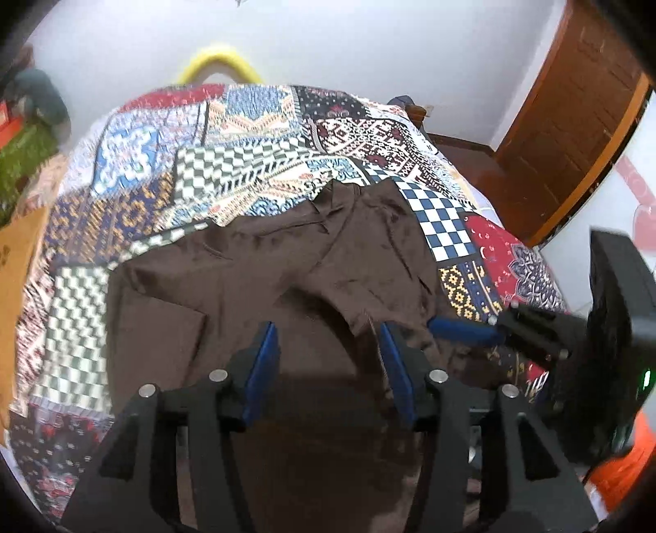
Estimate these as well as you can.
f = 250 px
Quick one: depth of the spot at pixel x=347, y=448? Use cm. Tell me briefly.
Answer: Looks like 12.1 cm.
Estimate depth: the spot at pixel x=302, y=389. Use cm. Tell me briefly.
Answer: Roughly 13.9 cm from the viewpoint.
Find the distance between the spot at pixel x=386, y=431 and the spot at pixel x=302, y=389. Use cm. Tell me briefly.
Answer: Somewhere around 6.0 cm.
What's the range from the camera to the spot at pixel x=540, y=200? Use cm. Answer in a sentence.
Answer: The camera is 135.2 cm from the spot at pixel x=540, y=200.
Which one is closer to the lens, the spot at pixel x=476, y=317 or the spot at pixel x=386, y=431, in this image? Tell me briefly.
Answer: The spot at pixel x=386, y=431, by the look of it.
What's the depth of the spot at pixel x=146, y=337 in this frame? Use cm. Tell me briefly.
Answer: 14.3 cm from the camera.
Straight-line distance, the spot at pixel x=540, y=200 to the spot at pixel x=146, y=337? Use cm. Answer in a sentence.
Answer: I get 217.2 cm.
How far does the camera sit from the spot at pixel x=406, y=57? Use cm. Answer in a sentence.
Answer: The depth is 98.9 cm.
